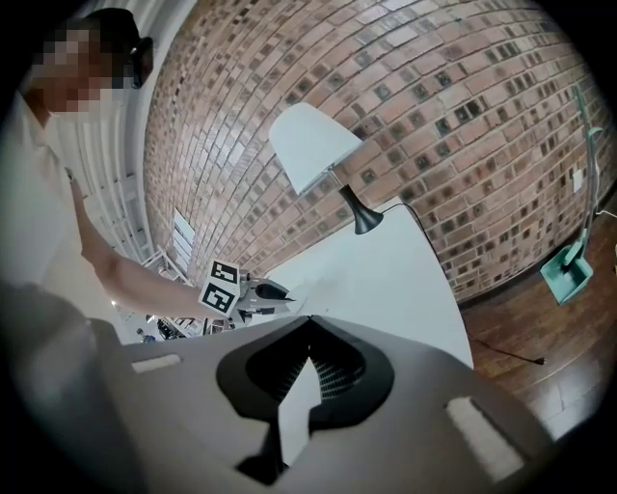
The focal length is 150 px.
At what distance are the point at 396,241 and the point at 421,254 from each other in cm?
7.3

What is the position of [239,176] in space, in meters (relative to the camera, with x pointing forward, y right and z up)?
(0.593, -0.322, 0.320)

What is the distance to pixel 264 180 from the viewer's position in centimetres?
56.8

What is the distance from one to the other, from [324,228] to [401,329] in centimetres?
49.2

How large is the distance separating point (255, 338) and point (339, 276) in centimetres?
26.0

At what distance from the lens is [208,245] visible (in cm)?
102.2

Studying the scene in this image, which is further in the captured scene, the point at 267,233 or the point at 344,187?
the point at 267,233

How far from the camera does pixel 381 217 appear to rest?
1.234 ft

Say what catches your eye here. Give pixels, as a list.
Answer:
- teal dustpan [564,265]

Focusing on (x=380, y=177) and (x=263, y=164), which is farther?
(x=263, y=164)

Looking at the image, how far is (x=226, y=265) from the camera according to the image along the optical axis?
274 mm

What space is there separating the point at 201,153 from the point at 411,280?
97.9 centimetres

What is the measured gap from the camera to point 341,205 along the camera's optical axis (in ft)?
1.700

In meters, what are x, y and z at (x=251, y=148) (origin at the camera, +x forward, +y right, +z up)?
(0.503, -0.238, 0.397)

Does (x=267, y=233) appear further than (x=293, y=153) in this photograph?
Yes

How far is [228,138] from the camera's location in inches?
19.83

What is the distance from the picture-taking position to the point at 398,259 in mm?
223

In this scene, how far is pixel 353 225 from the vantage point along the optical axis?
1.645 feet
